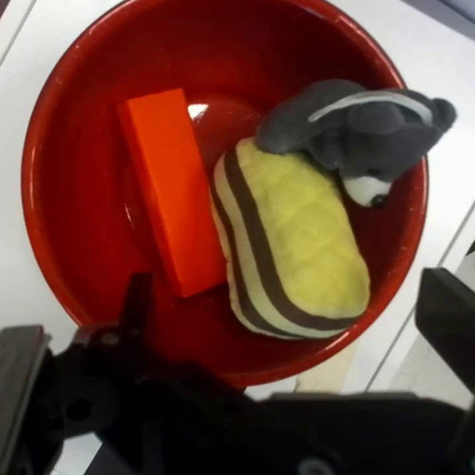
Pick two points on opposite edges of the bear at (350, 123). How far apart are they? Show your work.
True size ≈ 5.2 cm
Edges: (297, 94), (419, 161)
Apparent size = √((419 − 297)² + (161 − 94)²) = 139 px
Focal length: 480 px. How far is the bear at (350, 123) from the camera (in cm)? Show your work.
Distance = focal length × true size ÷ apparent size = 480 × 5.2 ÷ 139 = 18.0 cm
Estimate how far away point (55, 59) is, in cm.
23.2
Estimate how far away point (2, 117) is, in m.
0.233
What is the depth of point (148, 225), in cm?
24.0
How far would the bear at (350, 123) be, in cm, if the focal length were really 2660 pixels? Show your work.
Distance = focal length × true size ÷ apparent size = 2660 × 5.2 ÷ 139 = 99.5 cm
